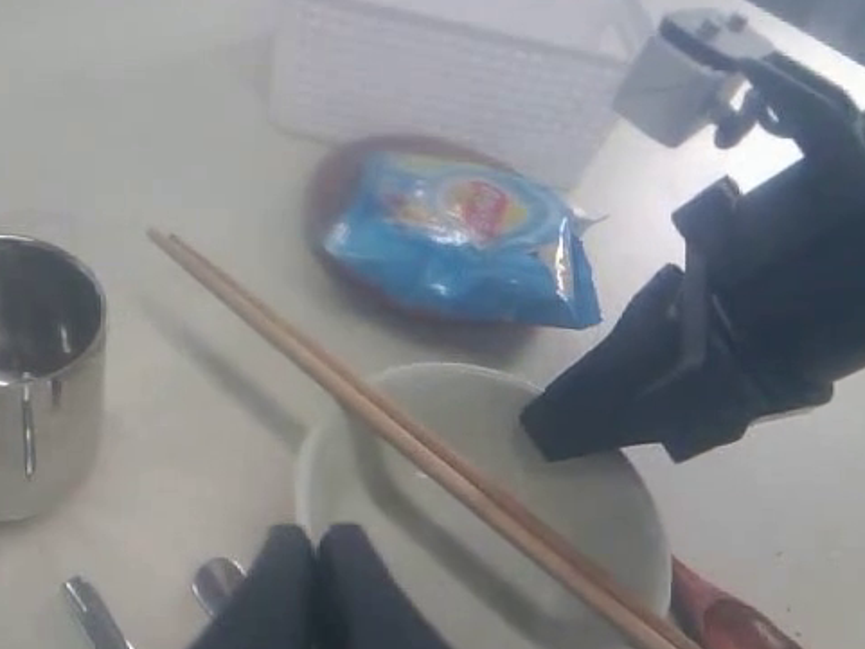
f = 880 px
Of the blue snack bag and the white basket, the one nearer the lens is the blue snack bag.
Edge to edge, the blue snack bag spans 0.13 m.
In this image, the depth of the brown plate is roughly 0.47 m.
